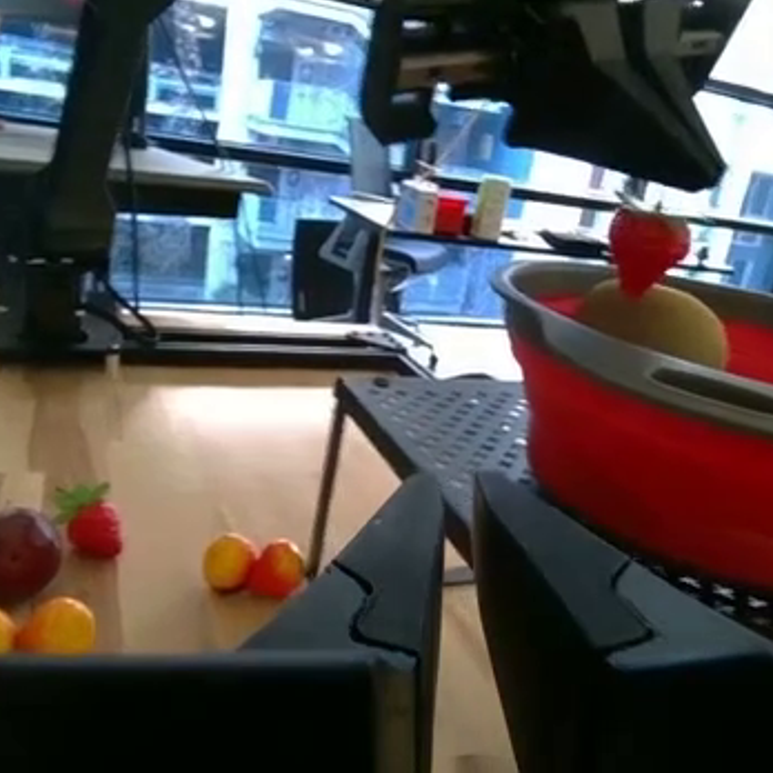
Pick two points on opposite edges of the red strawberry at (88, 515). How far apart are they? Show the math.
Real size ≈ 4.2 cm
Endpoints: (84, 488), (94, 556)
Size in the image = √((94 - 84)² + (556 - 488)²) = 69 px
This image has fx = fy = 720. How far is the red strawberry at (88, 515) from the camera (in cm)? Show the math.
Distance = focal length × real size / size in the image = 720 × 4.2 / 69 = 43.8 cm
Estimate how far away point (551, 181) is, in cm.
361.5
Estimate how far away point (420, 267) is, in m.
3.38
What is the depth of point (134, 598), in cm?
39.3
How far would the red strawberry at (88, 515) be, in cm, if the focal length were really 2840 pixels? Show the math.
Distance = focal length × real size / size in the image = 2840 × 4.2 / 69 = 172.9 cm
